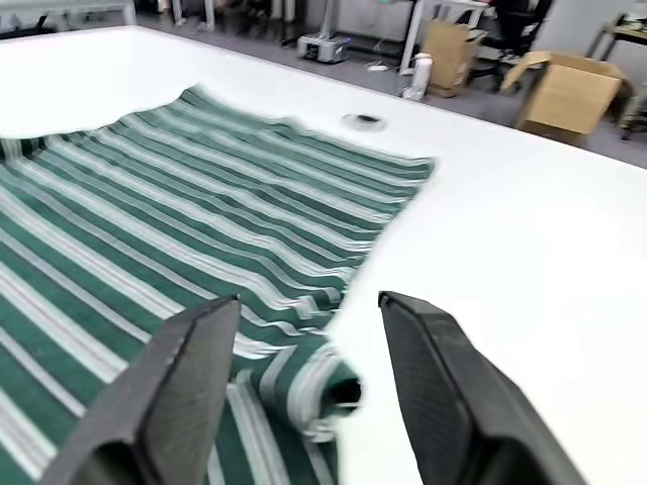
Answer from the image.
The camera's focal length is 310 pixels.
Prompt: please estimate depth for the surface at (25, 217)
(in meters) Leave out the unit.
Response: 0.223

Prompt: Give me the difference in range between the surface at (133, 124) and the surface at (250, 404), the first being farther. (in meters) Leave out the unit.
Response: 0.213

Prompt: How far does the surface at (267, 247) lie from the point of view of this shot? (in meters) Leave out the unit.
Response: 0.224

